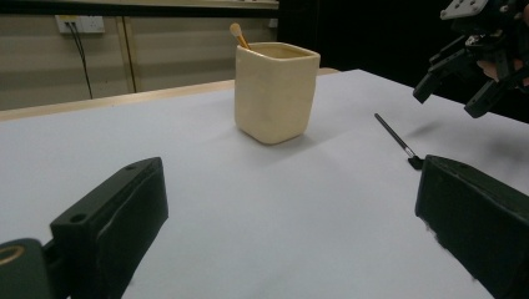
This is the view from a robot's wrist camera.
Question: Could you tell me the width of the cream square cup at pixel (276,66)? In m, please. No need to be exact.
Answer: 0.10 m.

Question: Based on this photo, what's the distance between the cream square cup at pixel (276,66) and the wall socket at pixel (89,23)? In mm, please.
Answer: 1254 mm.

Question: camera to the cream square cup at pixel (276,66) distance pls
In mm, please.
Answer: 288 mm.

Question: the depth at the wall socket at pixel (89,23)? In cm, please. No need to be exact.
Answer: 116 cm.

